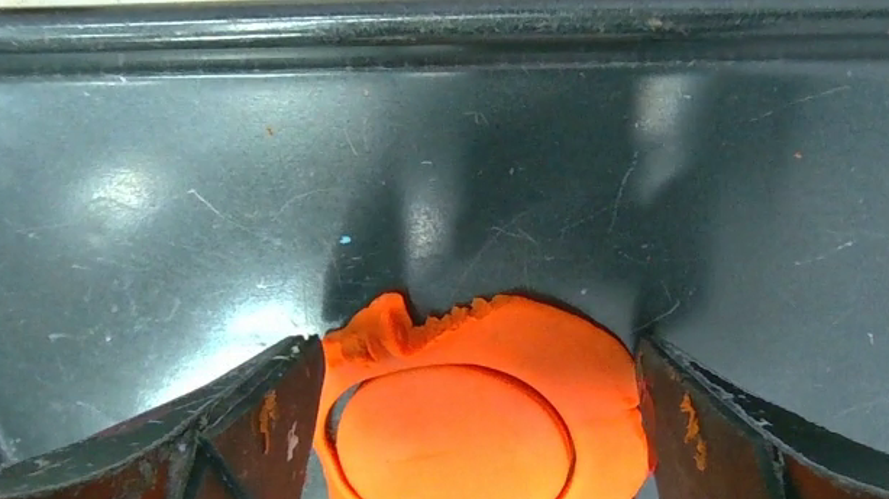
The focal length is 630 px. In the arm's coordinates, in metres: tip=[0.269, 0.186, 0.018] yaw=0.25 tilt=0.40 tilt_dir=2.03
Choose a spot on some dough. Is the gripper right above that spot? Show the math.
Dough: at (594, 401)
Going straight down, the gripper lands at: (475, 342)
Offset right in the picture ≈ 0.030 m
Offset up in the picture ≈ -0.016 m
Picture right, in the arm's axes = (cos(yaw), sin(yaw)) = (cos(0.25), sin(0.25)) = (0.969, 0.247)
Picture up, in the arm's axes = (-sin(yaw), cos(yaw)) = (-0.247, 0.969)
Move = offset right · picture right + offset up · picture up = 0.030 · (0.969, 0.247) + (-0.016) · (-0.247, 0.969) = (0.033, -0.008) m
Target = tip + move = (0.269, 0.186) + (0.033, -0.008) = (0.302, 0.178) m
Length of the move = √(0.033² + (-0.008)²) = 0.034 m
Lined up (within 0.02 m)? 0.034 ≥ 0.02, so no
